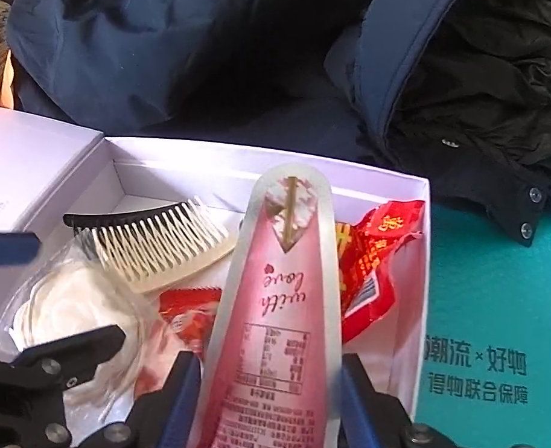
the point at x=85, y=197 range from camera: 221 mm
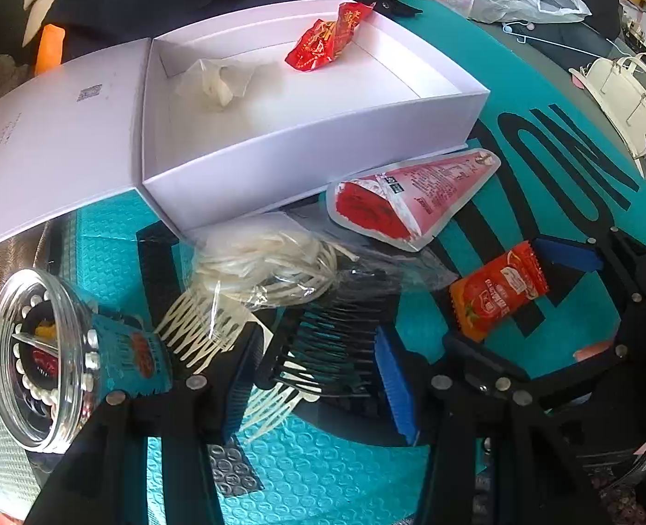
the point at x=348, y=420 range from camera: 129 mm
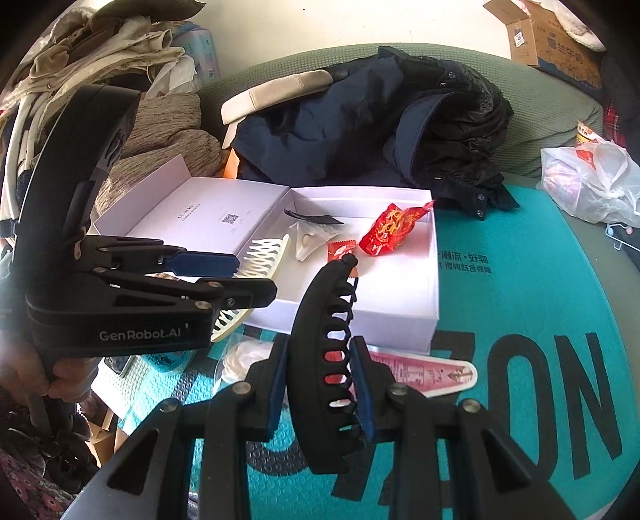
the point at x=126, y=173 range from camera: 294 mm
